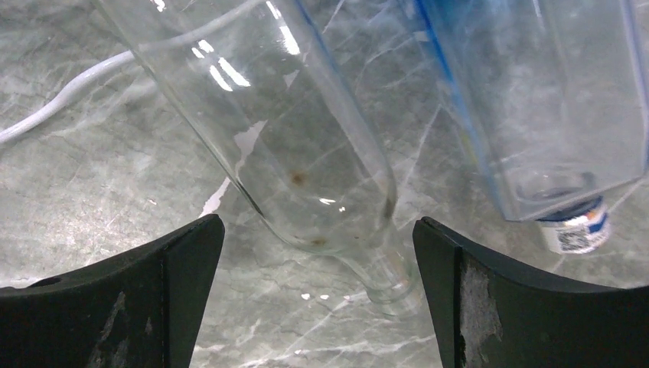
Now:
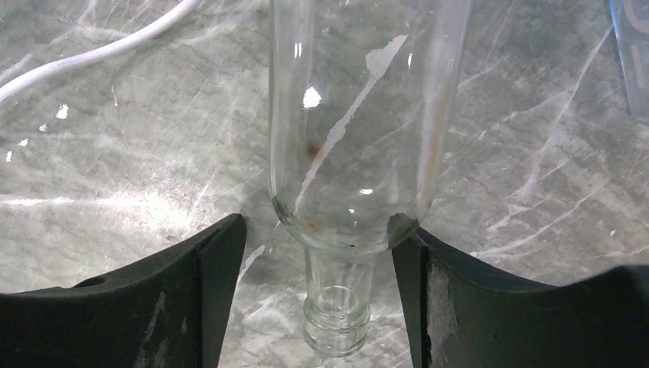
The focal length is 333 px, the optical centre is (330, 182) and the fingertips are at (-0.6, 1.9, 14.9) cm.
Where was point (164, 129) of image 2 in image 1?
[41, 213]
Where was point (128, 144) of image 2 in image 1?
[2, 228]
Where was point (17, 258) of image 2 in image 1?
out of view
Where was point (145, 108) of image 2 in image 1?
[19, 194]
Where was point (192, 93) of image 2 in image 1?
[67, 178]
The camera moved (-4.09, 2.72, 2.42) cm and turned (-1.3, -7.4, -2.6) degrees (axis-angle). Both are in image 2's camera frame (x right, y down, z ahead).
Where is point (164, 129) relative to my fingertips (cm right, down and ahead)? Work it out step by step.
In image 1: (41, 213)
Lens distortion: small
With the camera's turn undone = (41, 213) rotated by (1.3, 7.4, 2.6) degrees = (109, 192)
Shift in y = 192 - 129 = 63 px
Pixels from centre = 192 - 182 = 10 px
Depth = (focal length · move down - pixels from centre · move ahead) / shift = (333 · 2.72 - 10 · 2.42) / 63 = (905.76 - 24.2) / 63 = 881.56 / 63 = 14.0 cm
Right of the camera = (x - centre x) · depth / focal length = (164 - 330) · 14.0 / 333 = -7.0 cm
Down from the camera = (y - centre y) · depth / focal length = (129 - 182) · 14.0 / 333 = -2.2 cm
From the fingertips = (right, down, depth) - fingertips = (-7.0, -2.2, 14.0) - (-0.6, 1.9, 14.9) = (-6.4, -4.1, -0.9) cm
If I closed now, would that point be between the fingertips? no
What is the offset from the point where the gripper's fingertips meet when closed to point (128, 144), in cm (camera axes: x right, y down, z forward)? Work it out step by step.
In image 1: (2, 228)
Lens distortion: small
With the camera's turn undone = (2, 228) rotated by (1.3, 7.4, 2.6) degrees = (77, 203)
Shift in y = 203 - 144 = 59 px
Pixels from centre = 203 - 182 = 21 px
Depth = (focal length · move down - pixels from centre · move ahead) / shift = (333 · 2.72 - 21 · 2.42) / 59 = (905.76 - 50.82) / 59 = 854.94 / 59 = 14.5 cm
Right of the camera = (x - centre x) · depth / focal length = (128 - 330) · 14.5 / 333 = -8.8 cm
Down from the camera = (y - centre y) · depth / focal length = (144 - 182) · 14.5 / 333 = -1.7 cm
From the fingertips = (right, down, depth) - fingertips = (-8.8, -1.7, 14.5) - (-0.6, 1.9, 14.9) = (-8.2, -3.6, -0.4) cm
If I closed now, would that point be between the fingertips? no
